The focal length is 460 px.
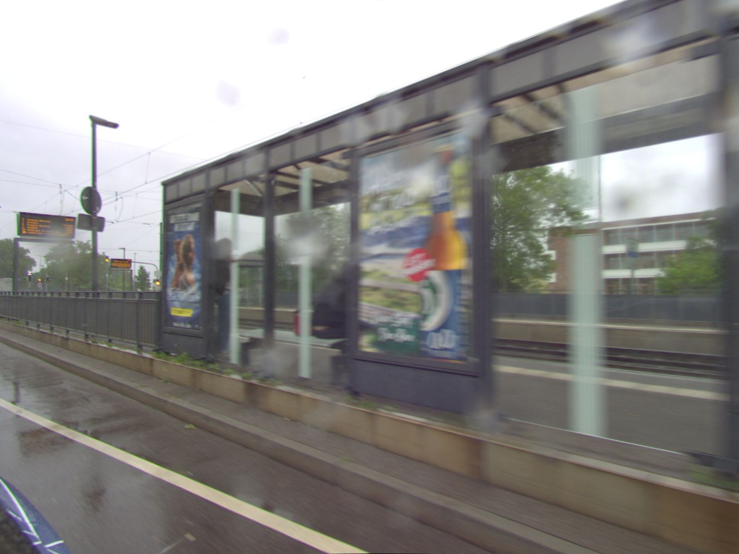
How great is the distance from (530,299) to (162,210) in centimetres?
3834

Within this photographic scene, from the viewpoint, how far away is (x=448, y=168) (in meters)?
3.49

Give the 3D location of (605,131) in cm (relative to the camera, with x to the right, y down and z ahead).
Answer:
(142, -85, 272)

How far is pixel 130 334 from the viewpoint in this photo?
789 centimetres

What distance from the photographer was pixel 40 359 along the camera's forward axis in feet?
31.8

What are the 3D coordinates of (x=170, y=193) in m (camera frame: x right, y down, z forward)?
(-2.94, -1.21, 6.89)

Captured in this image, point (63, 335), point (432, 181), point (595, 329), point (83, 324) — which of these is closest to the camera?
point (595, 329)

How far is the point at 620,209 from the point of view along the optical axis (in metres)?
2.66

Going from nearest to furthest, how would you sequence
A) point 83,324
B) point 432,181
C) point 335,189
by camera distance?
point 432,181
point 335,189
point 83,324

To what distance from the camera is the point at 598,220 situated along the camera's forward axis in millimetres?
2720

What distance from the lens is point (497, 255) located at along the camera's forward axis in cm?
3508

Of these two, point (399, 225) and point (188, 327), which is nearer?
point (399, 225)

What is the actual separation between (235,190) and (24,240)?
543 inches

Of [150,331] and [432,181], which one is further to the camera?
[150,331]

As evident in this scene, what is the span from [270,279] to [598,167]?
3481 millimetres

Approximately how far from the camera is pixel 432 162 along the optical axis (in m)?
3.59

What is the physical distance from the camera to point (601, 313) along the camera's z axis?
2697mm

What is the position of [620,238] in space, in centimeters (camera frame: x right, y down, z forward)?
(147, -22, 265)

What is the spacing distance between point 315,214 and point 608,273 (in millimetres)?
2783

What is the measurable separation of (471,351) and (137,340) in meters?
6.44

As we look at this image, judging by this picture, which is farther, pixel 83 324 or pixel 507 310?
pixel 507 310

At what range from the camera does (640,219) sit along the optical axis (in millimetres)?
2503

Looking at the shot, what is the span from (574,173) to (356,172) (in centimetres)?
191
